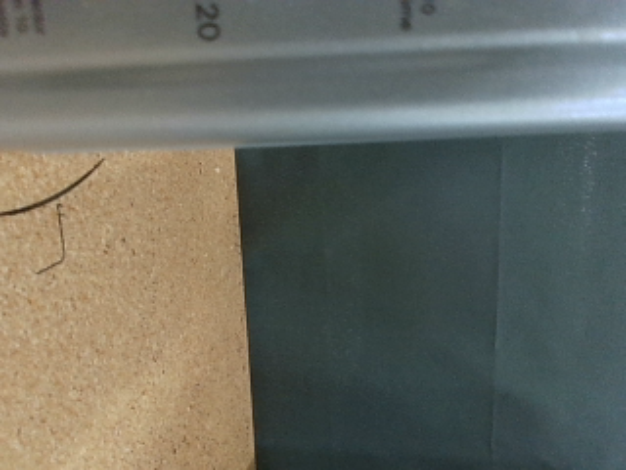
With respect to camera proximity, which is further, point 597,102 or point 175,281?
point 175,281

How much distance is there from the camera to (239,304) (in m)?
0.468

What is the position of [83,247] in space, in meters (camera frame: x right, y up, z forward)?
(-0.100, -0.006, 0.253)

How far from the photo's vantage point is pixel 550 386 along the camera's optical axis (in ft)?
1.482

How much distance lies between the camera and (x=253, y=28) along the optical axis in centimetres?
7.1

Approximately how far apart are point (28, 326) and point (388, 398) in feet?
1.061

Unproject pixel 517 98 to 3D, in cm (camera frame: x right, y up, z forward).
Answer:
(2.3, 1.6, 7.2)

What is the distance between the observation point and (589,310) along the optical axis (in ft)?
1.404

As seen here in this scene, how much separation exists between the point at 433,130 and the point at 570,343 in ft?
1.348

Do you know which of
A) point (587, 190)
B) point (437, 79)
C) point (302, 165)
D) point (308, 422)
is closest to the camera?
point (437, 79)

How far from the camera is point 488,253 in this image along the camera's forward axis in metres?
0.432

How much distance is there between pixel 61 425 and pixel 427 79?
223mm

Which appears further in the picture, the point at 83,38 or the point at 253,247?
the point at 253,247

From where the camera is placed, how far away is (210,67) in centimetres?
7.3

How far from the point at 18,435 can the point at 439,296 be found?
30.7 cm

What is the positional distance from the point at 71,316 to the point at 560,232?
0.321 metres

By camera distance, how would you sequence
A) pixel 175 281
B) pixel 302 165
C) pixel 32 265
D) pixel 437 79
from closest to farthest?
pixel 437 79 → pixel 32 265 → pixel 175 281 → pixel 302 165

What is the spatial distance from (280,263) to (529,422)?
0.746ft

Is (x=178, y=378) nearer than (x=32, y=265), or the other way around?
(x=32, y=265)

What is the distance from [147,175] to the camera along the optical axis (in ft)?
1.019

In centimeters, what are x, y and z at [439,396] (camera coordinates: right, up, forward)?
(9.2, -12.9, 47.2)

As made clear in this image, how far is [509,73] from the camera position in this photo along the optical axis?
71 millimetres

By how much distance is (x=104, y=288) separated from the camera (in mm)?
269
